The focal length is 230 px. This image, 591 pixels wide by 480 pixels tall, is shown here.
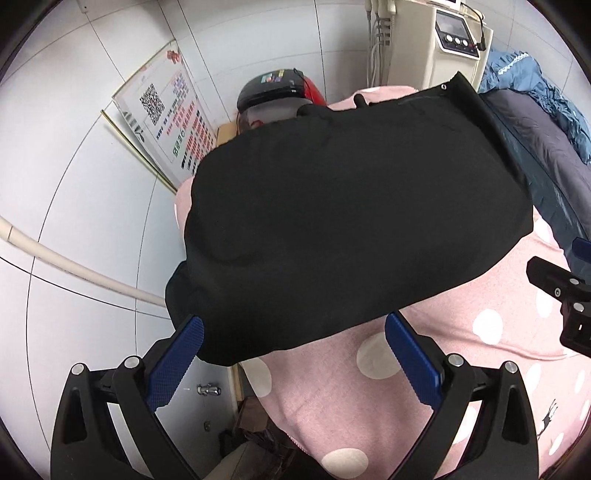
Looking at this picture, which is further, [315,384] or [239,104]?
[239,104]

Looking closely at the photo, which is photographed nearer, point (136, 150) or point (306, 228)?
point (306, 228)

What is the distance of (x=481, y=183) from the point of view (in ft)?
0.68

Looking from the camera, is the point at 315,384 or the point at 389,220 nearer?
the point at 389,220

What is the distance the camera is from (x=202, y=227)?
0.25 metres

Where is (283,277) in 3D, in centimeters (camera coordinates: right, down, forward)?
(-0.8, 2.5, 19.5)

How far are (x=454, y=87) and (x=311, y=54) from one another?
3.422 feet

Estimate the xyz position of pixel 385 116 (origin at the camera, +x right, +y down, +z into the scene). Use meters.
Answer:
(0.136, -0.194, 0.280)

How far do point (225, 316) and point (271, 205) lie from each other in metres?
0.12

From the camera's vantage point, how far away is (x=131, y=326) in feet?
1.46

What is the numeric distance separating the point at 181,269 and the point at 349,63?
1408mm

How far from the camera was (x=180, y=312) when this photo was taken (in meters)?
0.19

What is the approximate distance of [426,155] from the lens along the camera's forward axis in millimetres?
228

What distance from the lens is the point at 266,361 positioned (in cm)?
29.9

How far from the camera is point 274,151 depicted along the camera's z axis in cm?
27.1

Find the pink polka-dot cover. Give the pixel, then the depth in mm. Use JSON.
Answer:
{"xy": [455, 326], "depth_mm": 259}

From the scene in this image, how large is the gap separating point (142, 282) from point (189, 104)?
0.93m

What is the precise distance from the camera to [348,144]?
0.25 metres
